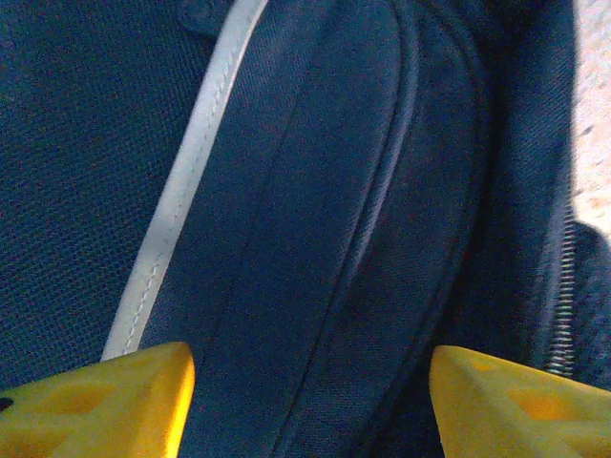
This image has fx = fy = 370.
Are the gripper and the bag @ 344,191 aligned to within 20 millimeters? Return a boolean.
False
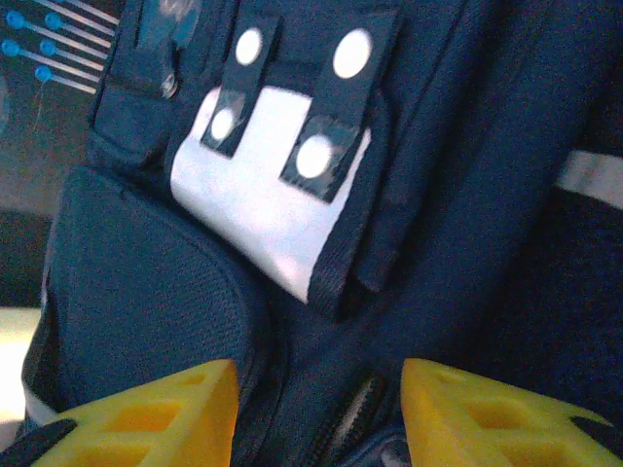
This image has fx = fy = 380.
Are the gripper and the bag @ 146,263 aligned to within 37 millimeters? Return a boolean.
False
